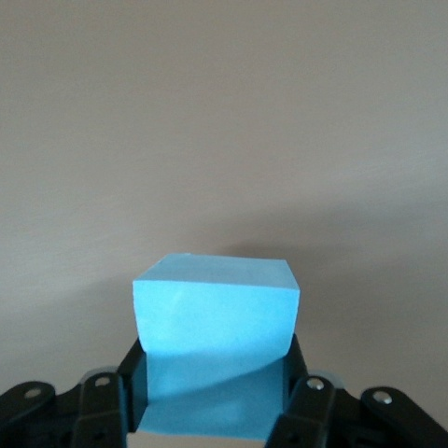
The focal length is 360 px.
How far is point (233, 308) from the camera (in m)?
0.13
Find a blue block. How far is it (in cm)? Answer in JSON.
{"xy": [216, 316], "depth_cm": 13.5}
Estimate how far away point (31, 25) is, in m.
0.26
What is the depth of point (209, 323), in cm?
13.5
